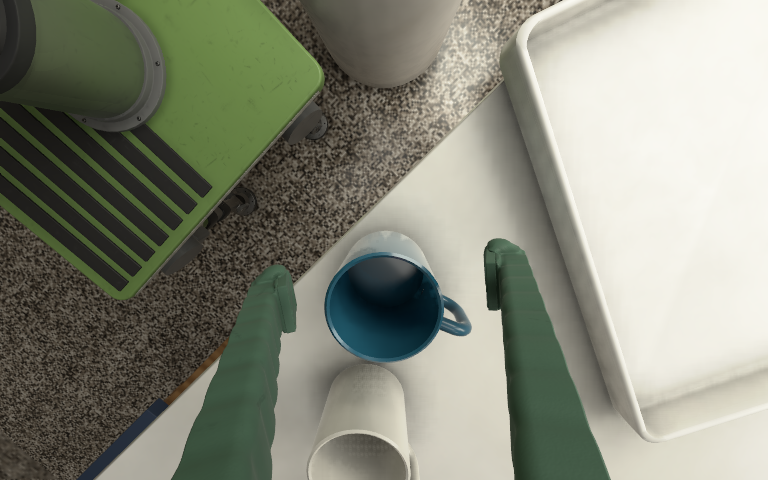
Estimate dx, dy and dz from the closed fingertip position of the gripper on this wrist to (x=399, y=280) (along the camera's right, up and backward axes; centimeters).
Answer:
(1.3, -1.4, -8.6)

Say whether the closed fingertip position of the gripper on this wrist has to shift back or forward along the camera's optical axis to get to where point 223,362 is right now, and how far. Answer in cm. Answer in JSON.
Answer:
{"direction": "back", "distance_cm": 11.3}

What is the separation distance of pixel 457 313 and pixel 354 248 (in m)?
0.110

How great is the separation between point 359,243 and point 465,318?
11.5 centimetres

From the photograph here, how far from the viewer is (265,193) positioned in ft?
3.437

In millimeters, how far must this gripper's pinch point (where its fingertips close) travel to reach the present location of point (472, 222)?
125

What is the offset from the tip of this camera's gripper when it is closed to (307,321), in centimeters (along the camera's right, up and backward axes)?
(-8.7, -6.2, -10.5)

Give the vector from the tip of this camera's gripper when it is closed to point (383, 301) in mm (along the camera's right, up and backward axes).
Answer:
(-4, -37, -92)

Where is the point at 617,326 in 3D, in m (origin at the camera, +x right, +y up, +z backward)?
(0.247, -0.092, -0.324)

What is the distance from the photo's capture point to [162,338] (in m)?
1.179

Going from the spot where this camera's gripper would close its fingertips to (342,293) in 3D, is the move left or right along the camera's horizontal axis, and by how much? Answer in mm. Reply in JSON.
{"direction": "left", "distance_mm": 41}

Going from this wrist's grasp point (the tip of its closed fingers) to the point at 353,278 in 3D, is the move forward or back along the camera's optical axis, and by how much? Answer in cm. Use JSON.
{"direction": "forward", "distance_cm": 8.7}

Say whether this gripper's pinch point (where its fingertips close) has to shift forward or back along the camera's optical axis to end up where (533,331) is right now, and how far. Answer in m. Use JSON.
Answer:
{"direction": "back", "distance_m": 0.119}

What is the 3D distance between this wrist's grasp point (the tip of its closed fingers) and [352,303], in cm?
8.0

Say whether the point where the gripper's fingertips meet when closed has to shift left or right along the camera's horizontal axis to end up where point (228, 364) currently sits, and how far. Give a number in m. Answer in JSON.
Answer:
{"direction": "left", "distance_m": 0.063}

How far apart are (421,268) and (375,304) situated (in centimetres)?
12.0

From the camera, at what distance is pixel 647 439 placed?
30.8 centimetres

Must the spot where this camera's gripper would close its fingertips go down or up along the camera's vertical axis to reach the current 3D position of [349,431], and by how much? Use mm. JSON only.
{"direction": "down", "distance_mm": 131}

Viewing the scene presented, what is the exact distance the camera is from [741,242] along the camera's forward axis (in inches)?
11.86

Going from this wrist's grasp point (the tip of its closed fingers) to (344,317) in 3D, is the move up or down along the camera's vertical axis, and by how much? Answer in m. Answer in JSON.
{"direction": "down", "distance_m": 0.039}
